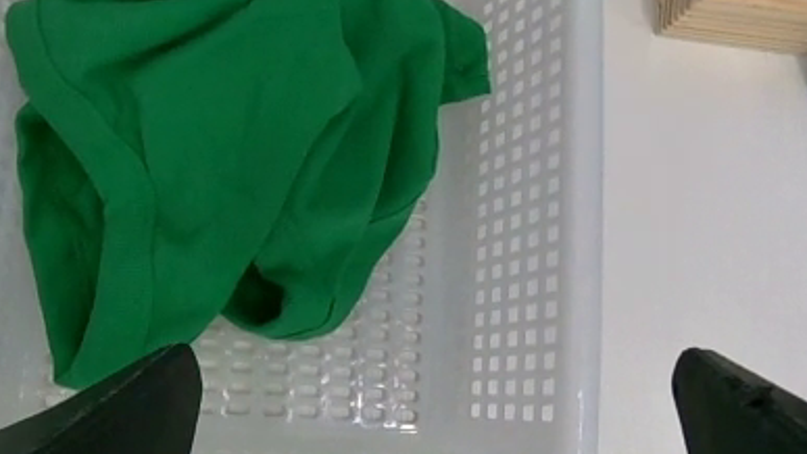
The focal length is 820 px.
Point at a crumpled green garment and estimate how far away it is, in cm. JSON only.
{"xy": [222, 82], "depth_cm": 31.4}
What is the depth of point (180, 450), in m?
0.14
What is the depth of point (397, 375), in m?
0.40
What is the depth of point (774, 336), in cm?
45.9
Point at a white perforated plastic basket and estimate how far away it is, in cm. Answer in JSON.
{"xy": [534, 61], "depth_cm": 36.4}
